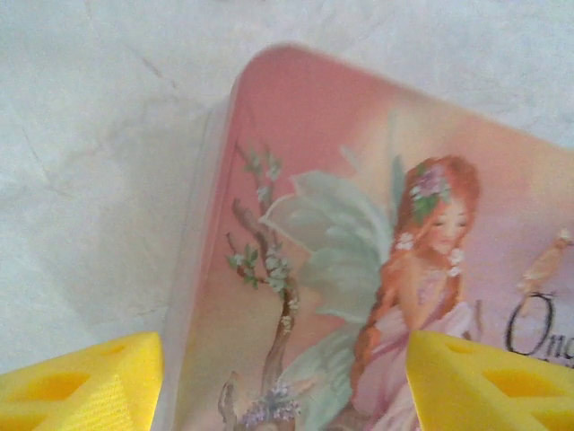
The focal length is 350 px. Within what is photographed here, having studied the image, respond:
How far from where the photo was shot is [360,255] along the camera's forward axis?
10.7cm

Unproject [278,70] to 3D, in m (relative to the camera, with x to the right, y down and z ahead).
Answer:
(-0.001, -0.038, 0.090)

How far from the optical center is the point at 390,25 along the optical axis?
192 millimetres

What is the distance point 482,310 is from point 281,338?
0.079m

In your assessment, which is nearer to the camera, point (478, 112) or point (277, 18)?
point (277, 18)

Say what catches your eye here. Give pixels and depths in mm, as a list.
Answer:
- pink tin (359, 224): 105 mm

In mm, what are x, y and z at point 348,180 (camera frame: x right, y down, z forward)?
(19, -10, 102)

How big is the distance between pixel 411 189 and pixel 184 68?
116mm

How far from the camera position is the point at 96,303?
16.5 cm

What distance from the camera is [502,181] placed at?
0.122m

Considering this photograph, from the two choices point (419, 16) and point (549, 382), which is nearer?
point (549, 382)

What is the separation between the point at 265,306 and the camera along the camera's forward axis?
3.91 inches

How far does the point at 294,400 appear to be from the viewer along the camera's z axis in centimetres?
10.8

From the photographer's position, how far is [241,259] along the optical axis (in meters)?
0.095

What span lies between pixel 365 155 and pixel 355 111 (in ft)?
0.042

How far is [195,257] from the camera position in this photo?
17.7 centimetres

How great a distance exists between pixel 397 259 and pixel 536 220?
63 mm

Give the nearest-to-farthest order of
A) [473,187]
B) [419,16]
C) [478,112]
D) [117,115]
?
[473,187] → [117,115] → [419,16] → [478,112]
